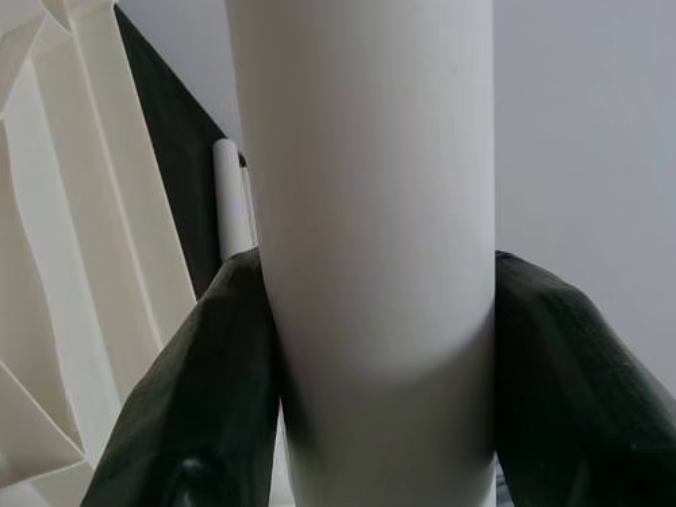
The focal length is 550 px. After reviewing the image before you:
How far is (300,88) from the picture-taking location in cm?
6.2

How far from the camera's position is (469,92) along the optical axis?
6.6cm

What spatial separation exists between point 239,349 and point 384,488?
0.097 feet

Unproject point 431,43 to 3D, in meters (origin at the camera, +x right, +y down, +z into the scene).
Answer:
(0.011, -0.024, 0.062)

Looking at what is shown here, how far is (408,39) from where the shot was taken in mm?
61

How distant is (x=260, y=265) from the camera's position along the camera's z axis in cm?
8.5

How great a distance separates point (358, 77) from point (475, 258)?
0.03 metres

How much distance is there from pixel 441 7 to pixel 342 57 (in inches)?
0.50

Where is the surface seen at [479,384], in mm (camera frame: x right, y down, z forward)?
(19, 17, 74)

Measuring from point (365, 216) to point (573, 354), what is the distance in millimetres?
28

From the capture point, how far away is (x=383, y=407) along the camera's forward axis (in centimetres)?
7.2

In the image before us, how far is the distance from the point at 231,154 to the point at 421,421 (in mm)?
500

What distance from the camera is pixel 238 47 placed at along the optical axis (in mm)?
68

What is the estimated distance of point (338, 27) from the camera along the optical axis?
60 mm

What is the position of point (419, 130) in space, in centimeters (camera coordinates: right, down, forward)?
(0.9, -1.4, 6.3)

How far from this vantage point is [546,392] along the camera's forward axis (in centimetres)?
6.3

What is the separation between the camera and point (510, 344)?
0.235 feet
